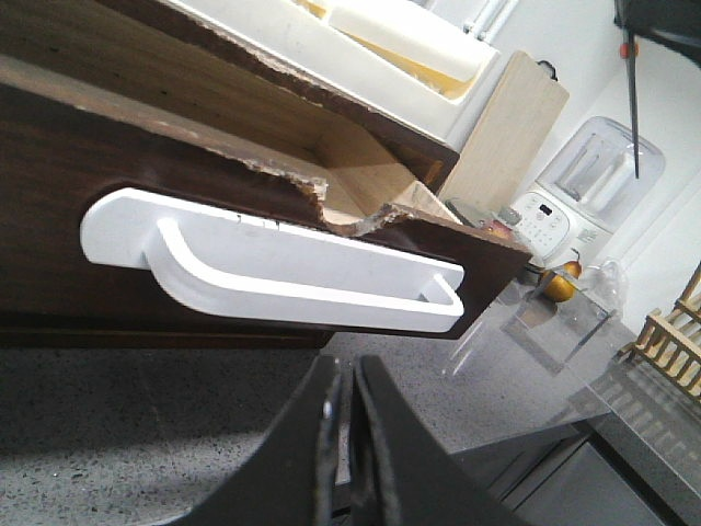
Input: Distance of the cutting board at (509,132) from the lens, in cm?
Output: 126.0 cm
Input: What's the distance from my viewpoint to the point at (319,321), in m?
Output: 0.210 m
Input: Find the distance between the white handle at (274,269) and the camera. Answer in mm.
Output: 224 mm
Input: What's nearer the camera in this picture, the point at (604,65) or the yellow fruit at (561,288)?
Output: the yellow fruit at (561,288)
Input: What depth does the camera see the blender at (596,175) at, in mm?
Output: 1221 mm
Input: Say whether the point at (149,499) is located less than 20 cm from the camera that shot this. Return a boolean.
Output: false
